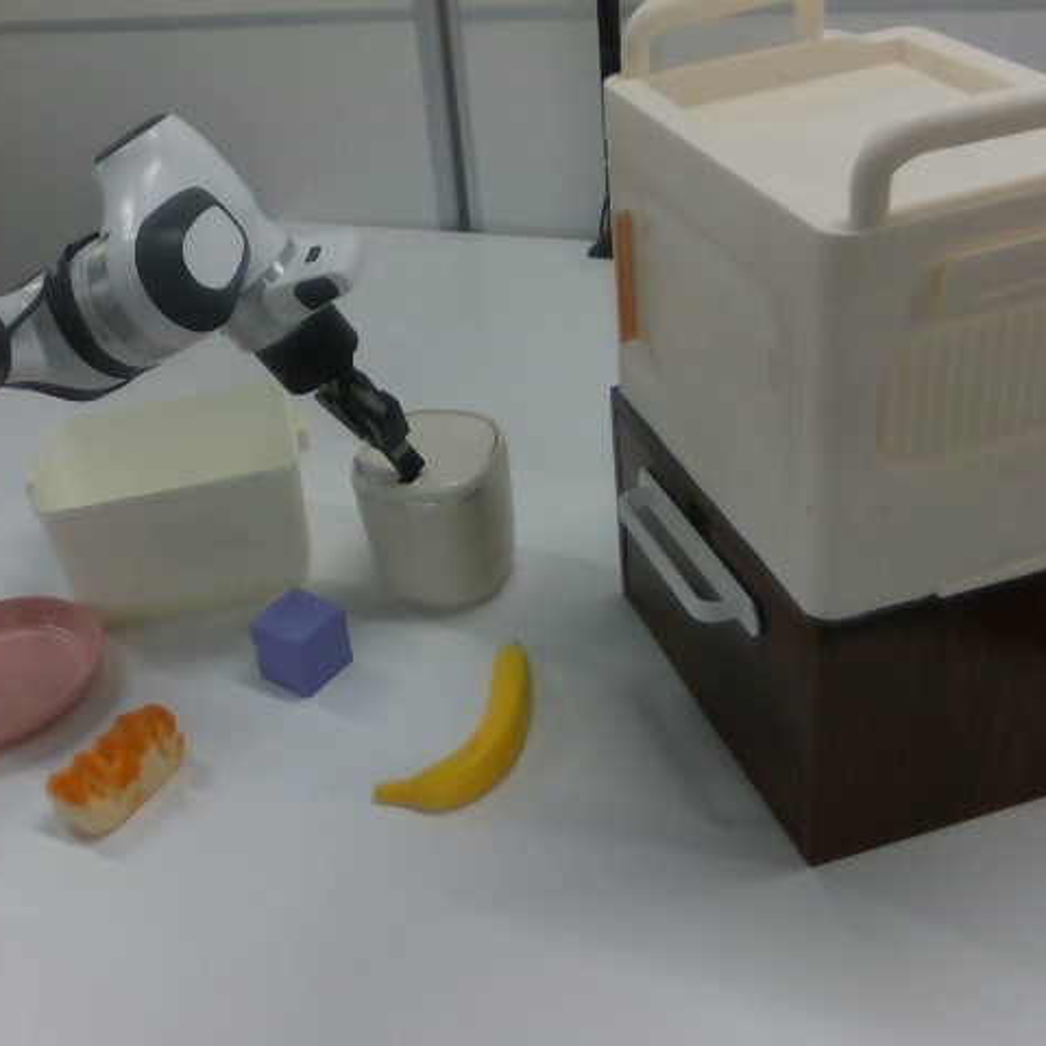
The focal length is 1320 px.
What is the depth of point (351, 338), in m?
1.05
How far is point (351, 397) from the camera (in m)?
1.05
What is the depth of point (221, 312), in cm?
92.6
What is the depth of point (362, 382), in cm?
104.9
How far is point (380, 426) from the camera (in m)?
1.04
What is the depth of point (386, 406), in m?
1.04
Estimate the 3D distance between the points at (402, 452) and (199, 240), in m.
0.28
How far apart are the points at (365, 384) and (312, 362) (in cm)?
4.6
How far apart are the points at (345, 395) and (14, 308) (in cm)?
26.0
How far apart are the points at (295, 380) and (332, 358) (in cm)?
3.5
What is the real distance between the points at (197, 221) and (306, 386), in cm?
18.0
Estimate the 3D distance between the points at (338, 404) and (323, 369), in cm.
4.1
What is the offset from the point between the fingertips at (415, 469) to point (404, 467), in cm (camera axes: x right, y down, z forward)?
-0.9, -0.1, -1.3
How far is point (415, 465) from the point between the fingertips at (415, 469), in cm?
1.7
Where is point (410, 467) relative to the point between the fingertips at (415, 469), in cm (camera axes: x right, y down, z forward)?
-0.4, -0.1, -1.8
